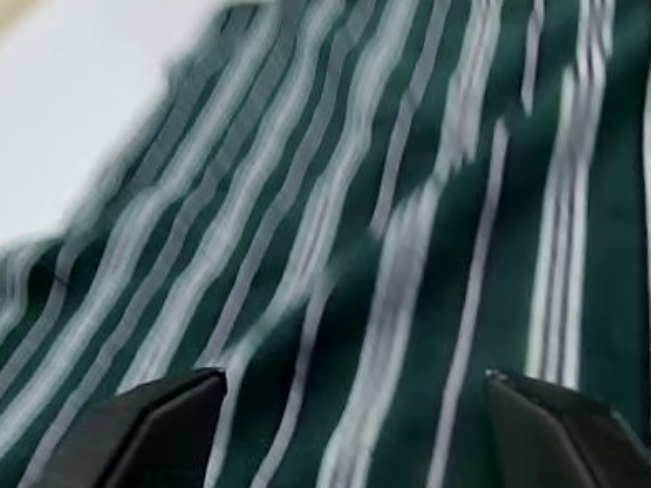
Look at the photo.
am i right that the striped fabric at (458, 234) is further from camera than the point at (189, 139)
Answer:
No.
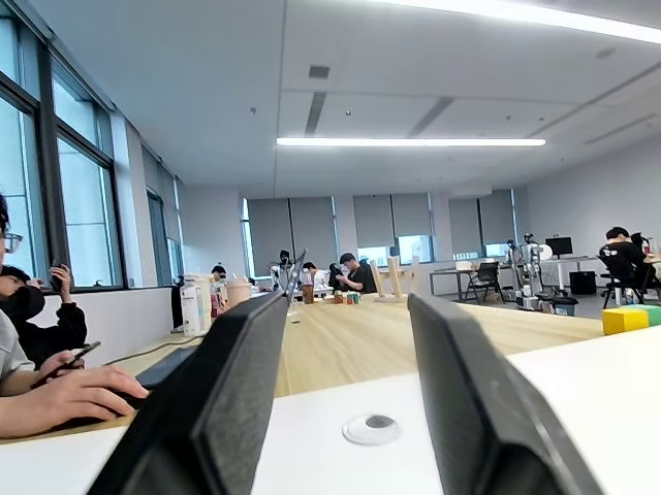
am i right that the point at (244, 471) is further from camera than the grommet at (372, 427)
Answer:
No.
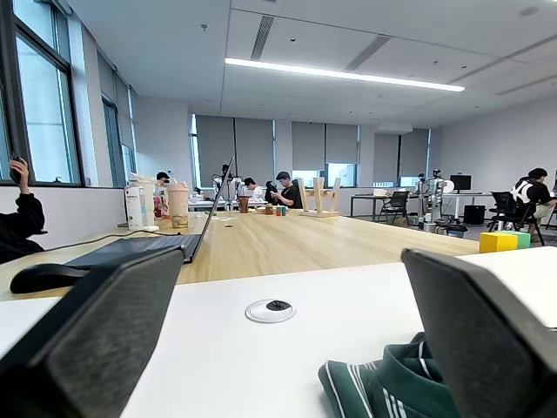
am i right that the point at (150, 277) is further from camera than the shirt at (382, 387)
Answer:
No.
